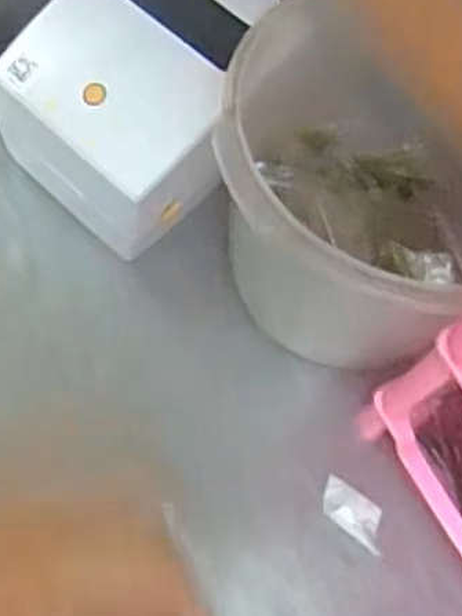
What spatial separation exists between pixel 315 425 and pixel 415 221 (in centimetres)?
22.8

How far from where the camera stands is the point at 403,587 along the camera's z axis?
633 millimetres

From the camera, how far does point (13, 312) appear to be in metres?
0.690

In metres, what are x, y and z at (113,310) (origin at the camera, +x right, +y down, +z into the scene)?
(-0.105, 0.001, 0.704)

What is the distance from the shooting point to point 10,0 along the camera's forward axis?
0.682m

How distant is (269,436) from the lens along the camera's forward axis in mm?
684

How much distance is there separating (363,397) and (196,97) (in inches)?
11.03

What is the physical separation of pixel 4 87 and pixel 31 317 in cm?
21.0

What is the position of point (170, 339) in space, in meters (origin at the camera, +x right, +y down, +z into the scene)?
(-0.055, 0.025, 0.706)

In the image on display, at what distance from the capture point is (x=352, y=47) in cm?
69.9

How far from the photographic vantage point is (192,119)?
22.20 inches

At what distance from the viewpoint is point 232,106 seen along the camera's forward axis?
509mm

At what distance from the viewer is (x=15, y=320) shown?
69.0 centimetres

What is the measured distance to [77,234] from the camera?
0.701 m

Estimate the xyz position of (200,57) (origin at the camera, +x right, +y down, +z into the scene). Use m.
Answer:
(-0.022, -0.188, 0.575)
